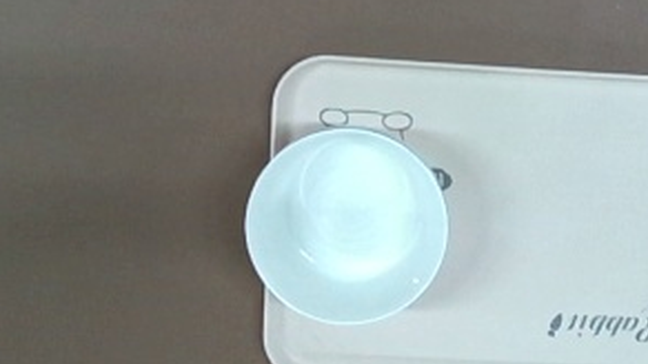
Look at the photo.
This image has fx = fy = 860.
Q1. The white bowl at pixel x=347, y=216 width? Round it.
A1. 5 in

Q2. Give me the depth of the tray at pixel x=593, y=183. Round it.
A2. 22 in

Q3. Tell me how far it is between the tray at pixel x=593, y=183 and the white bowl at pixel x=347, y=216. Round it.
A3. 6 in

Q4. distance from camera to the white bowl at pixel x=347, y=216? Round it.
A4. 22 in

